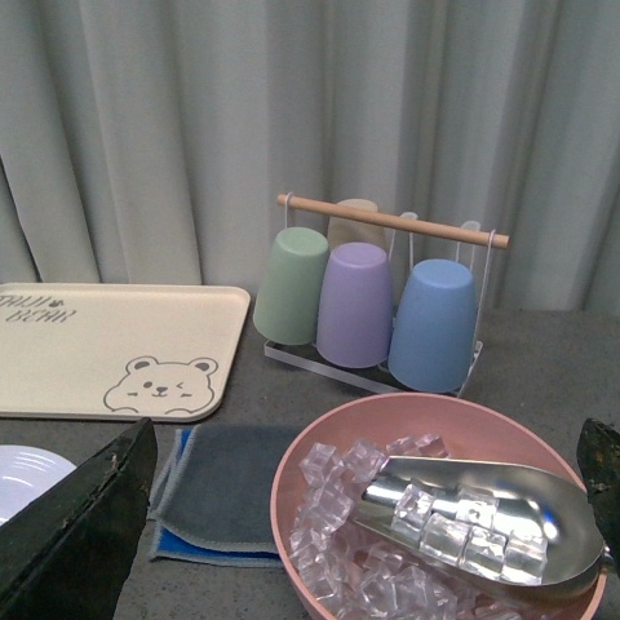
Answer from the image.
Prompt: Does the metal scoop located at (539, 503) lie closer than 130 mm to the tips of the claw? Reply YES or NO.
Response: NO

Prompt: Does the green cup located at (286, 306) lie closer than 700 mm to the tips of the claw? Reply YES or NO.
Response: YES

Prompt: Does the cloth located at (212, 490) lie closer than 180 mm to the tips of the claw? Reply YES or NO.
Response: NO

